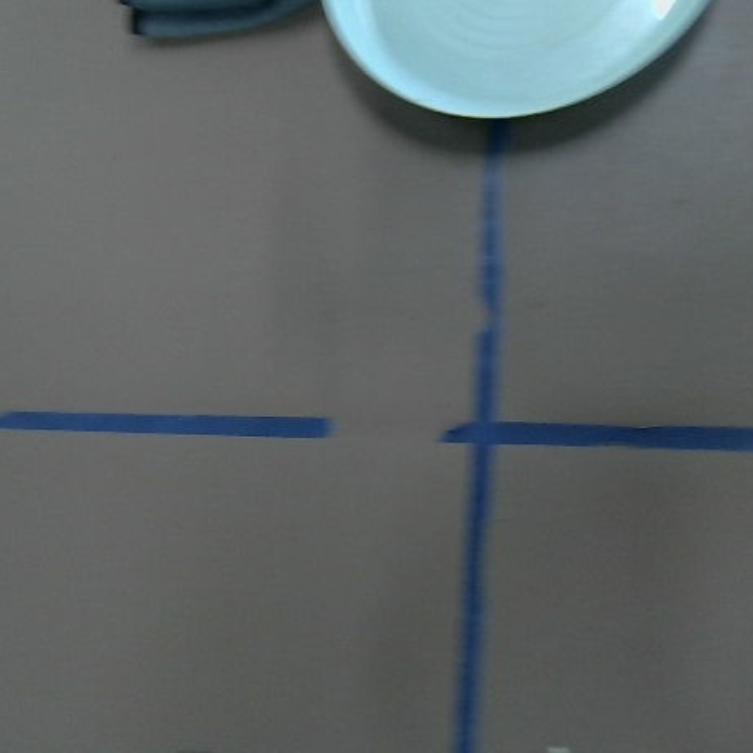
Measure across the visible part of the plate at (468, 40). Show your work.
True size: about 14.9 cm
Edge pixels: (340, 41), (673, 41)
Size in pixels = 673 - 340 = 333 px
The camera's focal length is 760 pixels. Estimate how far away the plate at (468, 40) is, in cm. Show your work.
Depth = focal length * true size / size in pixels = 760 * 14.9 / 333 = 34.0 cm
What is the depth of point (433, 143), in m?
0.356
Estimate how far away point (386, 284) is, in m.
0.353
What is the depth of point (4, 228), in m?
0.381
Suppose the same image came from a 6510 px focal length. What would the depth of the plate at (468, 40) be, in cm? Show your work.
Depth = focal length * true size / size in pixels = 6510 * 14.9 / 333 = 291.3 cm
